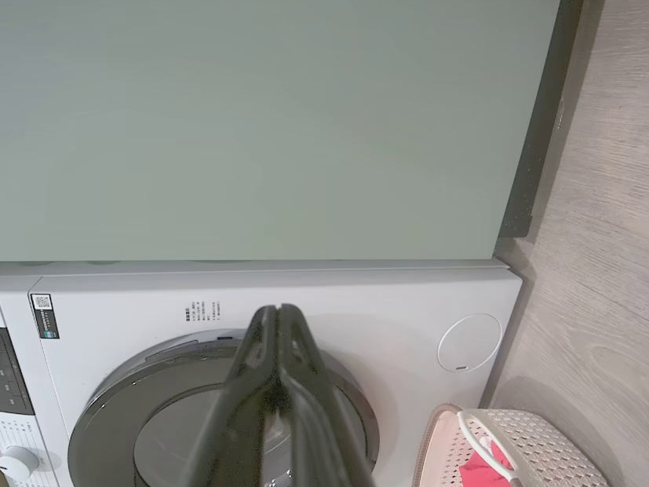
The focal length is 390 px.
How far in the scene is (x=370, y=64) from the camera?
492 mm

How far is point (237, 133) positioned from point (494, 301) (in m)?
0.470

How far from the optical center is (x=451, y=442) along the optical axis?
2.163 feet

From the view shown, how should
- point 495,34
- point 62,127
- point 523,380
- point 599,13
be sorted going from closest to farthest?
point 62,127, point 495,34, point 599,13, point 523,380

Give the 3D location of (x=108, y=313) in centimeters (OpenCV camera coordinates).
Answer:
(-29.2, 9.3, 48.3)

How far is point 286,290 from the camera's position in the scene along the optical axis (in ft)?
1.759

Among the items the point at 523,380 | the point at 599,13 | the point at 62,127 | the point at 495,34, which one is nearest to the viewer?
the point at 62,127

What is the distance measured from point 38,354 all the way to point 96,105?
34.7cm

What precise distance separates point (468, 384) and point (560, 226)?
0.298 m

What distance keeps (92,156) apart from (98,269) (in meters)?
0.150

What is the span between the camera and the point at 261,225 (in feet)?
1.691

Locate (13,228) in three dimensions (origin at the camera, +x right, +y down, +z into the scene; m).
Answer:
(-0.383, -0.022, 0.433)

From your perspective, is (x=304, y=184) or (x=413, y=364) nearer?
(x=304, y=184)

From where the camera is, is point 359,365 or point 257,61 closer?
point 257,61

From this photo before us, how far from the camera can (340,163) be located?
51.8 cm

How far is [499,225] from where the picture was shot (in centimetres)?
60.9

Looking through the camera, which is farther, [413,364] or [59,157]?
[413,364]

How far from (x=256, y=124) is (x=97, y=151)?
0.190 m

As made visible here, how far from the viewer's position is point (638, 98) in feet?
1.712

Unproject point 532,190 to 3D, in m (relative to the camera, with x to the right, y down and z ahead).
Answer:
(0.324, -0.081, 0.655)

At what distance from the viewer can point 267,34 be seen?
45.2cm

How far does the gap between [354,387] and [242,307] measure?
210 mm

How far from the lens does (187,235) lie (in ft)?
1.619
